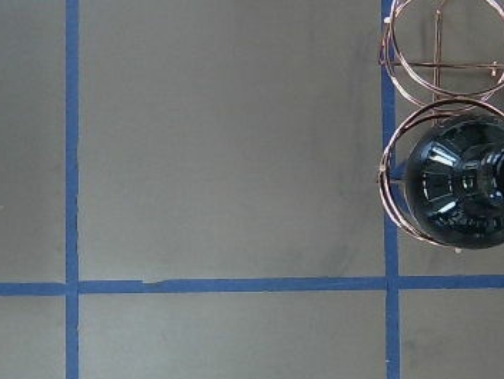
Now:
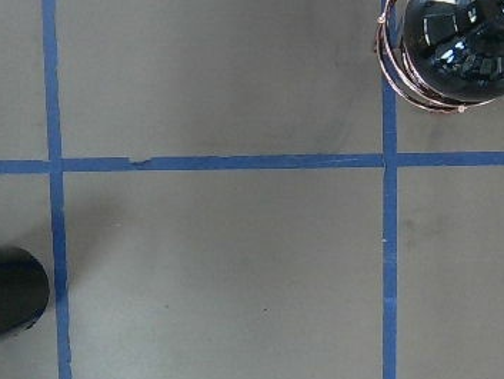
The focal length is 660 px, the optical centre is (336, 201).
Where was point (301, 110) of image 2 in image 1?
[308, 236]
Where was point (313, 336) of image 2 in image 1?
out of view
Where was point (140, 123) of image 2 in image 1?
[154, 248]
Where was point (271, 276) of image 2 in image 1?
out of view
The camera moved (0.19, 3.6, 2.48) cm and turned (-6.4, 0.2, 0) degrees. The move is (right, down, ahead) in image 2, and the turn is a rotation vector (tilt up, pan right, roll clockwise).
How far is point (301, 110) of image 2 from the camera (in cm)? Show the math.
Match in image 1: (308, 236)
Lens distortion: small
Without the rotation = (308, 236) rotated by (6.4, -0.2, 0) degrees = (306, 162)
Shift in y = 162 - 110 = 52 px
Pixels from centre = 162 - 201 = -39 px
Depth = (focal length · move down - pixels from centre · move ahead) / shift = (660 · 3.6 - (-39) · 2.48) / 52 = (2376 - (-96.72)) / 52 = 2472.72 / 52 = 47.6 cm
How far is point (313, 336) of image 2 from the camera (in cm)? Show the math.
Match in image 1: out of view, so can't triangulate
Depth ≈ 49.4 cm
